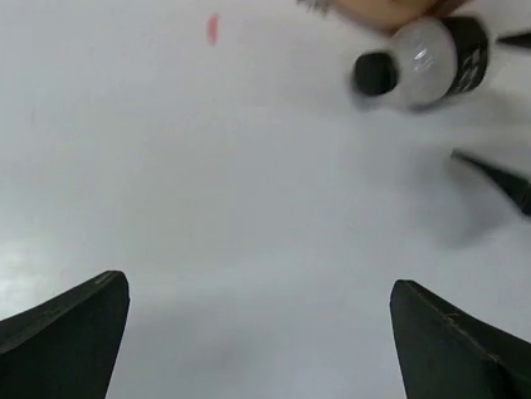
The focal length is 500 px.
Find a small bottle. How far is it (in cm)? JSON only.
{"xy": [434, 61], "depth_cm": 35.8}
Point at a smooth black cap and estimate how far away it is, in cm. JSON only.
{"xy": [375, 76], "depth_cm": 35.6}
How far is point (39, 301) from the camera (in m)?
0.270
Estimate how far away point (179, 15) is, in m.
0.335
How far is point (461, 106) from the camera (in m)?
0.443
